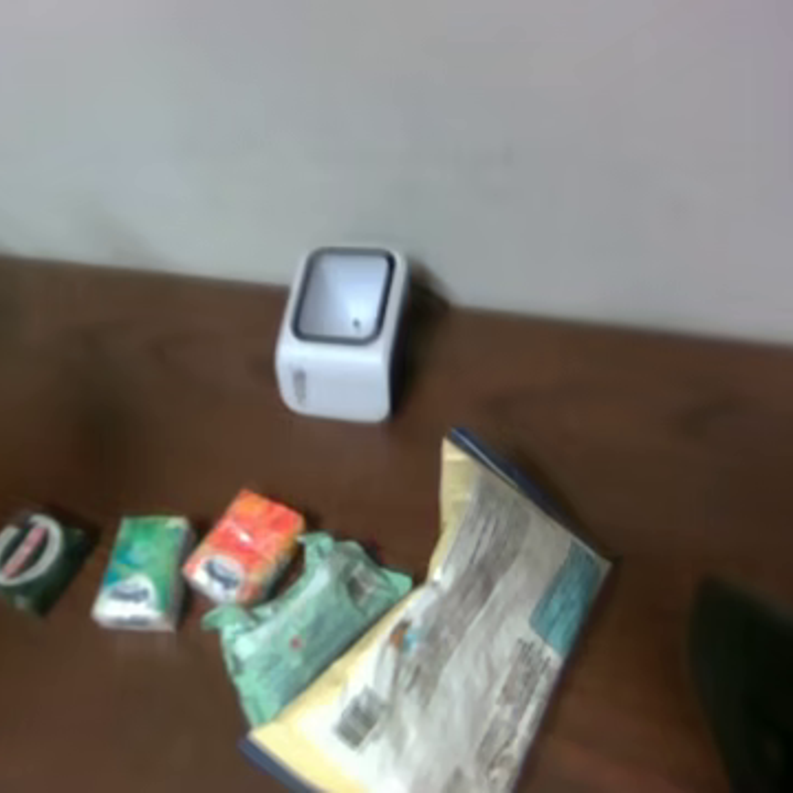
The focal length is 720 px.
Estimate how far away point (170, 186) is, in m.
0.65
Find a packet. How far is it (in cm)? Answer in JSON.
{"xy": [142, 587], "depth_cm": 46.3}
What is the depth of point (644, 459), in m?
0.49
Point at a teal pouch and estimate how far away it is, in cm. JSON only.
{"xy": [289, 635], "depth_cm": 41.0}
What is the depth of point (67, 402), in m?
0.64
